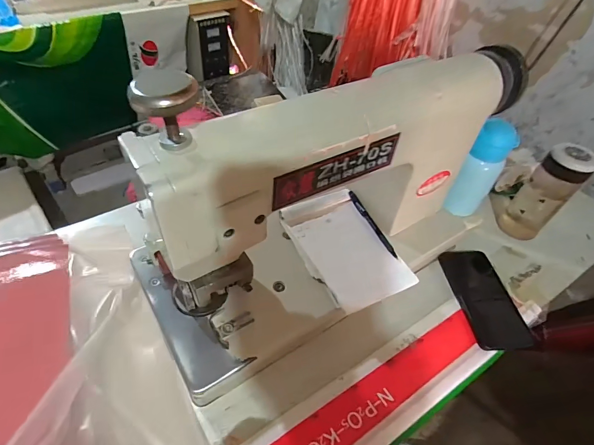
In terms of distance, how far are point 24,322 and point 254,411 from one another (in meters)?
0.353

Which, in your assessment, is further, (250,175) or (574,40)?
(574,40)

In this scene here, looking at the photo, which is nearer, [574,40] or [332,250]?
[332,250]

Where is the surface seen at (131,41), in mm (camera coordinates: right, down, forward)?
(-642, -698, 1319)

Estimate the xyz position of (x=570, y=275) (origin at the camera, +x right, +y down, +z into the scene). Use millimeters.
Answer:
(457, 89, 623)

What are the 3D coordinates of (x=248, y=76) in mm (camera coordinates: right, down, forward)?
(-228, -674, 1610)

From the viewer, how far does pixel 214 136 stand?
0.314 m

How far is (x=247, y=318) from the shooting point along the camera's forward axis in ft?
1.487

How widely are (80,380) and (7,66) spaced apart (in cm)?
132.7

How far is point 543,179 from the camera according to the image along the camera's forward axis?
604mm

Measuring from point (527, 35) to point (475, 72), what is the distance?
0.541m

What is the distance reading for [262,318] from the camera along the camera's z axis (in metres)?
0.453

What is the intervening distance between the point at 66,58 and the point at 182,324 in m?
1.298

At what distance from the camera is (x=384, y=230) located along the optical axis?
0.568m

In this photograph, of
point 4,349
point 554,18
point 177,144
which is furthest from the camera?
point 554,18

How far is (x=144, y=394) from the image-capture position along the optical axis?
41.1cm

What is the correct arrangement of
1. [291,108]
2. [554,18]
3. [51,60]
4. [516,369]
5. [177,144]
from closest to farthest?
[177,144]
[291,108]
[554,18]
[516,369]
[51,60]

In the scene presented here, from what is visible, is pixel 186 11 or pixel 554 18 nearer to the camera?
pixel 554 18

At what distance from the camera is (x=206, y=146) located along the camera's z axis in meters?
0.303

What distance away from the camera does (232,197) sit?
30.6cm

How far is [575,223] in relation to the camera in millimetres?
680

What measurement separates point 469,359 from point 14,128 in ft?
5.516

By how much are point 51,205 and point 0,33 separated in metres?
0.721
